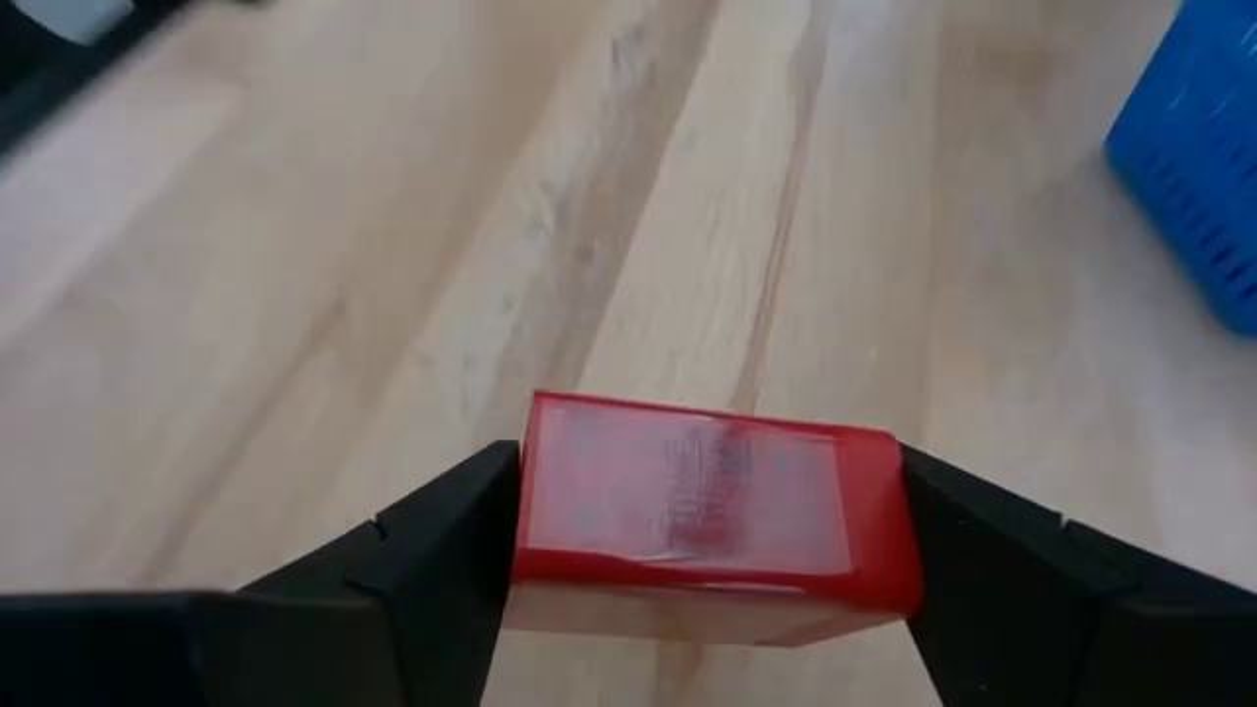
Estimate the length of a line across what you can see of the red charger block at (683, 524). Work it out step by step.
Real span ~ 5.4 cm
Endpoints: (522, 509), (916, 548)
Span in the image = sqrt((916 - 522)**2 + (548 - 509)**2) = 396 px
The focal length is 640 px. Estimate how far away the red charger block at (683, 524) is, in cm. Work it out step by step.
Distance = focal length * real span / span in the image = 640 * 5.4 / 396 = 8.7 cm
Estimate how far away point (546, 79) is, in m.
0.230
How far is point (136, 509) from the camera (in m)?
0.141
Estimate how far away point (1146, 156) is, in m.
0.221
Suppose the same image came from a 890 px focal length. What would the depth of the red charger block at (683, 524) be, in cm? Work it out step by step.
Distance = focal length * real span / span in the image = 890 * 5.4 / 396 = 12.1 cm
